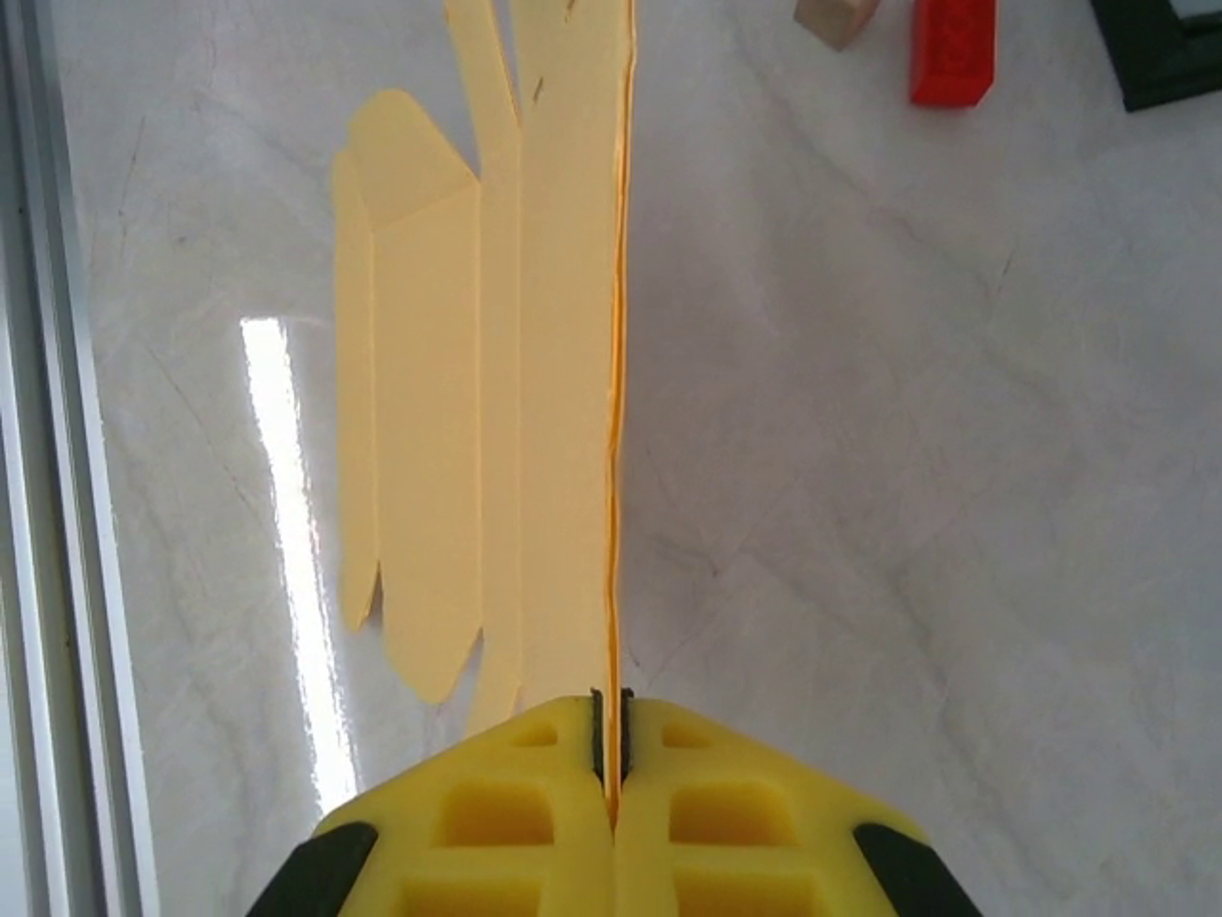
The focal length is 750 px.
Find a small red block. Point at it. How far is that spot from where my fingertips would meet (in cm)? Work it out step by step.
Where the fingertips would meet: pixel (614, 744), depth ≈ 9.3 cm
Small red block: pixel (951, 46), depth ≈ 35.0 cm
Ahead = object depth − fingertip depth = 35.0 − 9.3 = 25.7 cm
Right of the fingertips ≈ 16.3 cm
Down from the fingertips ≈ -23.0 cm
Distance = √(ahead² + right² + down²) = √(25.7² + 16.3² + (-23.0)²) = 38.1 cm
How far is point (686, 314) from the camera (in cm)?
36.0
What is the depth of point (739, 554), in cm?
34.5
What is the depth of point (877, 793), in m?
0.329
